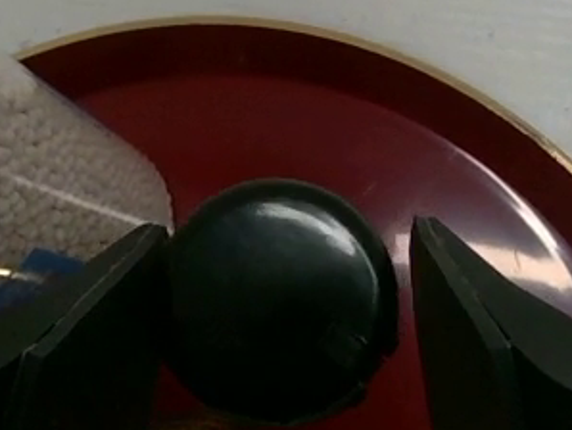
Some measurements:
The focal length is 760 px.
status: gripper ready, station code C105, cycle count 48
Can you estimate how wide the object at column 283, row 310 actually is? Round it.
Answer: about 4 cm
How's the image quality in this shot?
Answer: It's a bit soft and dim, with dark shadows near the bottom and some glare on the shiny surfaces.
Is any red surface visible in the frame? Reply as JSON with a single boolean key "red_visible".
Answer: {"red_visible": true}
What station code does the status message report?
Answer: C105
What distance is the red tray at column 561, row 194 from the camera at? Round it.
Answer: about 22 cm
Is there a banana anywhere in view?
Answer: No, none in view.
